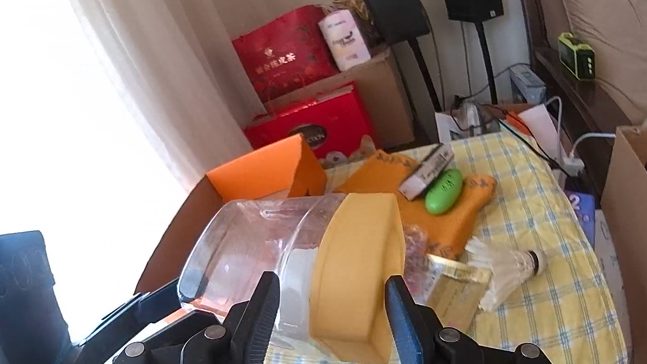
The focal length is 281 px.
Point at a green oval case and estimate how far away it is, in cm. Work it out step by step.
Location: (443, 183)
Edge pixels: (433, 182), (456, 202)
Apparent size = √((456 − 433)² + (202 − 182)²) = 30 px
Physical size ≈ 3.6 cm
Depth = focal length × physical size / apparent size = 281 × 3.6 / 30 = 33.7 cm
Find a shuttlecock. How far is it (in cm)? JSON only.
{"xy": [508, 263], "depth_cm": 22.7}
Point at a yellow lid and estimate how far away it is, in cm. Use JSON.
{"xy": [361, 273], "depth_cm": 12.0}
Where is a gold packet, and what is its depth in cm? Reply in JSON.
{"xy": [458, 296], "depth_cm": 24.6}
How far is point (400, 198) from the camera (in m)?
0.37
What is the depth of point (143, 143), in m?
0.44
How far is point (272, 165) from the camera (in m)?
0.49
